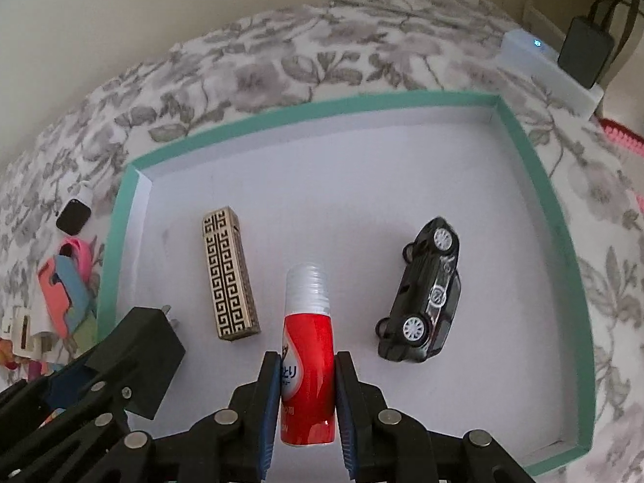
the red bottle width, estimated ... 1.9 centimeters
